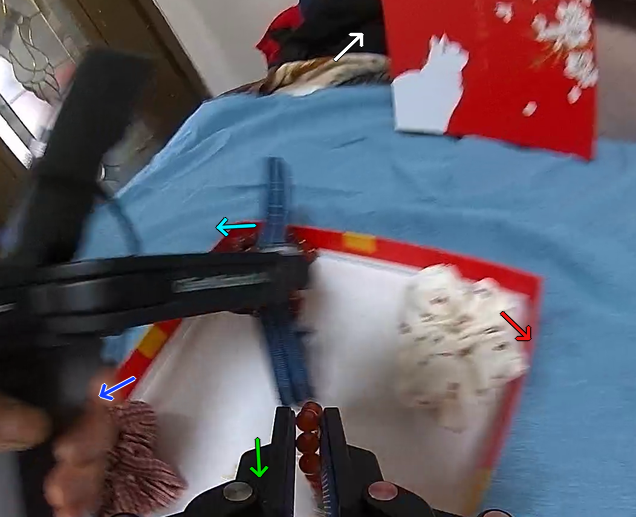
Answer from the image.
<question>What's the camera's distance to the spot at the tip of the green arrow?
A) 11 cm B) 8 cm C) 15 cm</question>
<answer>B</answer>
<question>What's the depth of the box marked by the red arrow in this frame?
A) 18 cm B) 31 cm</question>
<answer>A</answer>
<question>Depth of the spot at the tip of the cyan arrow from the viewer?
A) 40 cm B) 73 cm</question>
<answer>A</answer>
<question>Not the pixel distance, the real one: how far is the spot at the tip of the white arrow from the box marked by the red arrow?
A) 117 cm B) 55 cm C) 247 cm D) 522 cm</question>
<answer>B</answer>
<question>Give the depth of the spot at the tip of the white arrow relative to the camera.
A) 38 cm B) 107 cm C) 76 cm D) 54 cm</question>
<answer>D</answer>
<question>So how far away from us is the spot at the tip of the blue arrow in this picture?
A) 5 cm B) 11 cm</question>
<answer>B</answer>
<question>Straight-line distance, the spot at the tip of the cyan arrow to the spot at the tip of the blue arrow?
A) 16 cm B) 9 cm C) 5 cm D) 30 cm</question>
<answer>D</answer>
